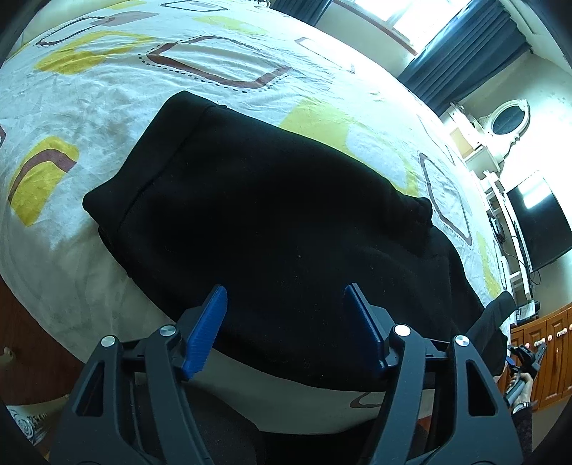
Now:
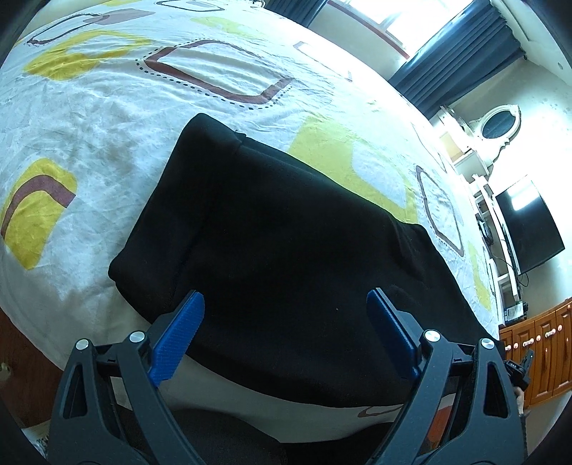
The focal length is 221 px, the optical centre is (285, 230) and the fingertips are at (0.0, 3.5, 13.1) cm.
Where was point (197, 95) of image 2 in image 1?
[193, 82]
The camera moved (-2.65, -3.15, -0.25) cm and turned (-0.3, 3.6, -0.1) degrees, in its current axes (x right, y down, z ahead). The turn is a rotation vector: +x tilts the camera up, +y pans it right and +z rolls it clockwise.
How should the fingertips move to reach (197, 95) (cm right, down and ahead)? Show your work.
Match in image 1: (193, 82)
Lens distortion: too large to triangulate
Depth by eye ≈ 21.2 cm
Right of the camera ≈ -10.5 cm
Down from the camera ≈ -16.1 cm
From the fingertips = (right, down, depth) - fingertips = (-10.5, -16.1, 21.2) - (0.0, 3.5, 13.1) = (-10.5, -19.6, 8.1) cm
Would closing now pinch that exact spot? no
